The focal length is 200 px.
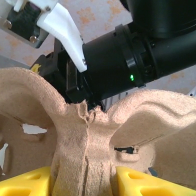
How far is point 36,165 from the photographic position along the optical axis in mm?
119

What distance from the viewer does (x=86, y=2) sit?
1.842 feet

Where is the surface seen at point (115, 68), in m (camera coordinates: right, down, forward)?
(0.014, -0.025, 0.166)

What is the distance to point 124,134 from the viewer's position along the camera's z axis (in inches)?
4.15

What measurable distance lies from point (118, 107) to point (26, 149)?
76 mm

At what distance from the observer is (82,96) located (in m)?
0.152

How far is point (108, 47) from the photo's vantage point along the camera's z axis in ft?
0.545

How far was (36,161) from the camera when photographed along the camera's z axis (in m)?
0.119

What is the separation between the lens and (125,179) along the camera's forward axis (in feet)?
0.248

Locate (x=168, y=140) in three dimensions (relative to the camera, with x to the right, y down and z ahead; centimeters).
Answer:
(4.4, 2.7, 12.6)

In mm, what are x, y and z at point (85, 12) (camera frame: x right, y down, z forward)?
(-37, -252, 582)

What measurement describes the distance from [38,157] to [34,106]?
0.039m

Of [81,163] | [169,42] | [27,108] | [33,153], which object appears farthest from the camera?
[169,42]

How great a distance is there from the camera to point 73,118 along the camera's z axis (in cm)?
7.4

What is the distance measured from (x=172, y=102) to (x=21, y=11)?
108mm

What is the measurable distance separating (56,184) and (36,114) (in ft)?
0.143

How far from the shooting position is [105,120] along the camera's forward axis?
0.074m

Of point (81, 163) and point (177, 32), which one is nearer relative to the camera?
point (81, 163)

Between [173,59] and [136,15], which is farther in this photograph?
[173,59]

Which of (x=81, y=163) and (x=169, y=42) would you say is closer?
(x=81, y=163)

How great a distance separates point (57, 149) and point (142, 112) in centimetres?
4.0

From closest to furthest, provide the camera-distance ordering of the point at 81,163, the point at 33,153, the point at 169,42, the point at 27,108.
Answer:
1. the point at 81,163
2. the point at 27,108
3. the point at 33,153
4. the point at 169,42

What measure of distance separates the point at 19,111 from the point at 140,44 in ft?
0.353
